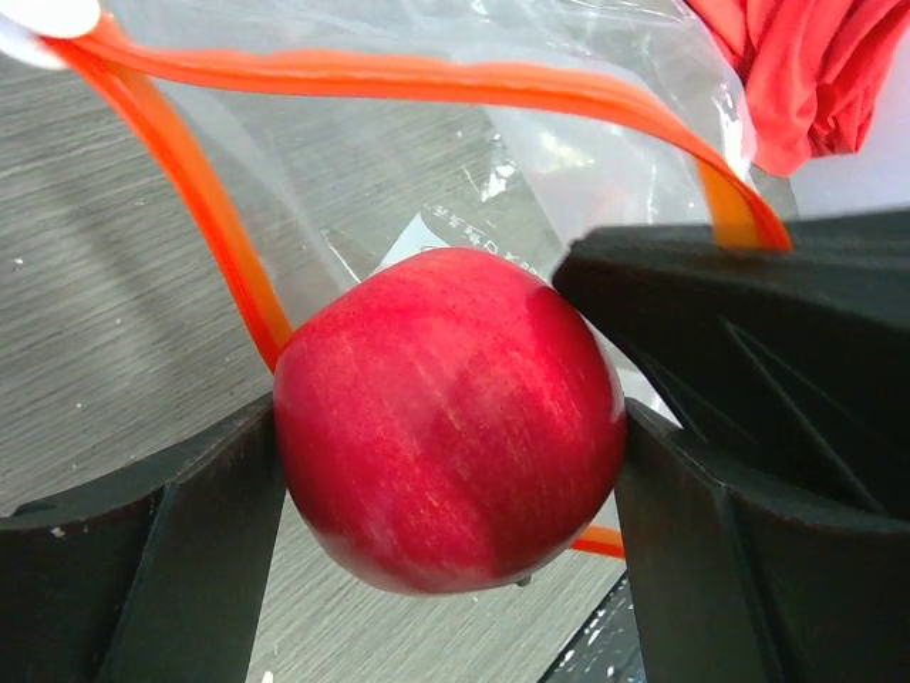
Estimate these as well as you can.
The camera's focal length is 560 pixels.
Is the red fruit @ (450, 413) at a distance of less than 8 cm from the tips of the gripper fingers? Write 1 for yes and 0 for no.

1

